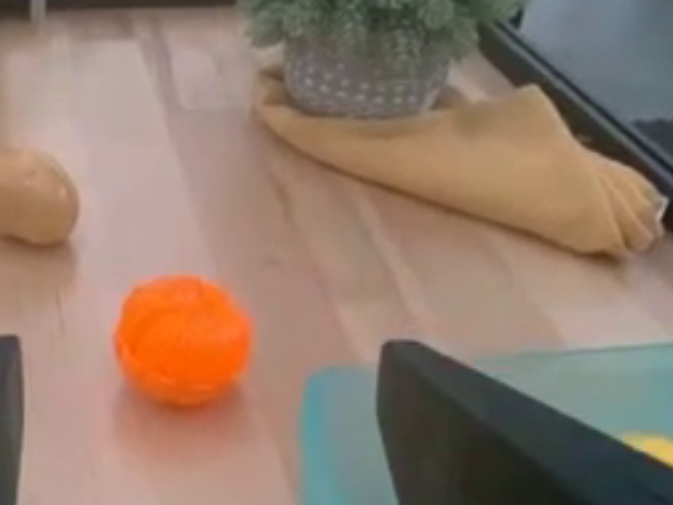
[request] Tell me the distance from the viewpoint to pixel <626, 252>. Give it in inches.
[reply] 18.1
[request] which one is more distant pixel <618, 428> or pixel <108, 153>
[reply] pixel <108, 153>
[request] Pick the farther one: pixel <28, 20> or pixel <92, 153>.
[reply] pixel <28, 20>
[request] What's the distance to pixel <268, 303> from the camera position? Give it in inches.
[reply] 15.5
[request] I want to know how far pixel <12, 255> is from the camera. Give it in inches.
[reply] 15.3
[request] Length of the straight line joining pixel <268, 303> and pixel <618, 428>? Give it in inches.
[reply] 5.8
